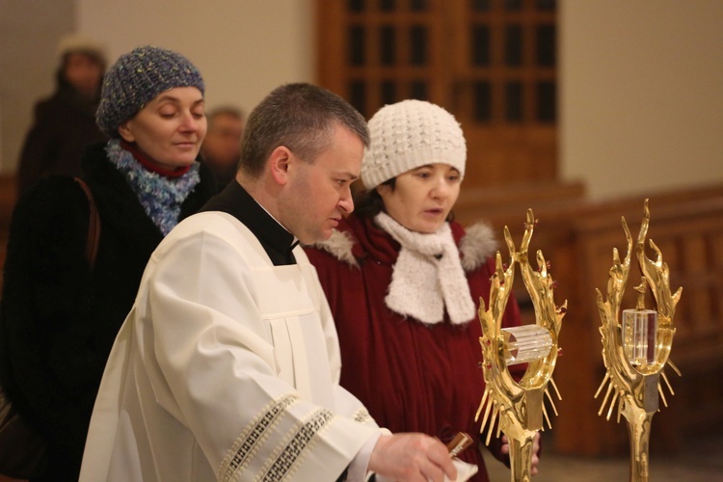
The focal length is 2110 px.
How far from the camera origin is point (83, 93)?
1063 cm

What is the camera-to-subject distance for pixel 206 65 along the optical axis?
18.6m

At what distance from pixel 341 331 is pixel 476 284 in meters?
0.43

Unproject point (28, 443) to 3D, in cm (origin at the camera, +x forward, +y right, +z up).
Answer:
(500, -79, -48)

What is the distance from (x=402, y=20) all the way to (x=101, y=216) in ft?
49.9

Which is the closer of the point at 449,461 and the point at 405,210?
the point at 449,461

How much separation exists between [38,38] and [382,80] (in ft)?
15.8

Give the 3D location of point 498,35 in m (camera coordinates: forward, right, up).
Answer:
(20.09, 1.31, 1.96)

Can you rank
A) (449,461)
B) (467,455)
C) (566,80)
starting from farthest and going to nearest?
(566,80), (467,455), (449,461)

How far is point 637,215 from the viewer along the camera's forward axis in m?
12.1

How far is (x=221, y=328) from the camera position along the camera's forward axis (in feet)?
12.4

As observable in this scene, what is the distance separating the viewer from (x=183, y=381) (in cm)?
376

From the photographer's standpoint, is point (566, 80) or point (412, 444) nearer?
point (412, 444)

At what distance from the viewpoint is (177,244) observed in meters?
3.97

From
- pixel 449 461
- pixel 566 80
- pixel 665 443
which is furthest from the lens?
pixel 566 80

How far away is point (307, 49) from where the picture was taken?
19.8 meters

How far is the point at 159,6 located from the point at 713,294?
758 cm

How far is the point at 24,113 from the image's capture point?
16.5 metres

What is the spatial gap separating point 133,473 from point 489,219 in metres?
7.27

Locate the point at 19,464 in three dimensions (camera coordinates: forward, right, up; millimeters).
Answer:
(4934, -799, -522)

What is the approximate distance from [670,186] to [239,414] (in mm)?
16293

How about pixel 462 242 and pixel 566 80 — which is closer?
pixel 462 242

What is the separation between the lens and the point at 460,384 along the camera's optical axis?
16.9 ft
